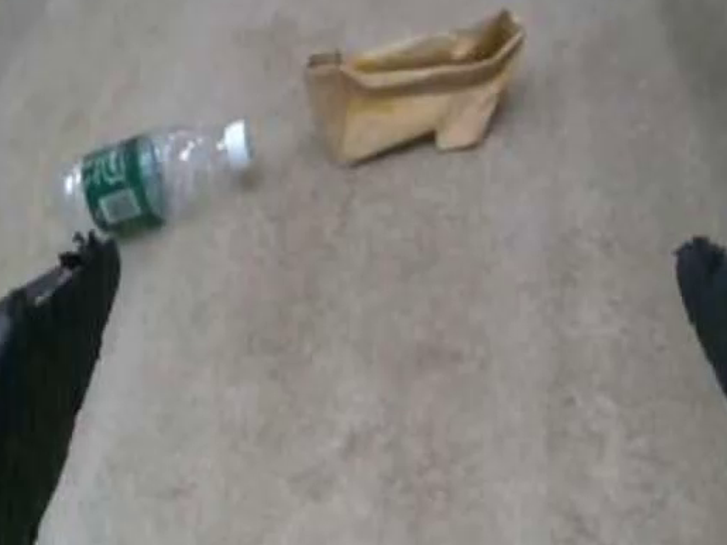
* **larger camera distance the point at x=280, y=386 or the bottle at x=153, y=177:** The bottle at x=153, y=177
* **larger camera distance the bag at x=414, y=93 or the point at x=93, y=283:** The bag at x=414, y=93
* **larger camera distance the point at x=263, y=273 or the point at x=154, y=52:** The point at x=154, y=52
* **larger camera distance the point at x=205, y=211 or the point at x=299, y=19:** The point at x=299, y=19
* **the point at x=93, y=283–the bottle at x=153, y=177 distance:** 52.2 cm
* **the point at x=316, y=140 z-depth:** 65.1 cm
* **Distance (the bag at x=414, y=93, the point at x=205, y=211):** 20.8 cm
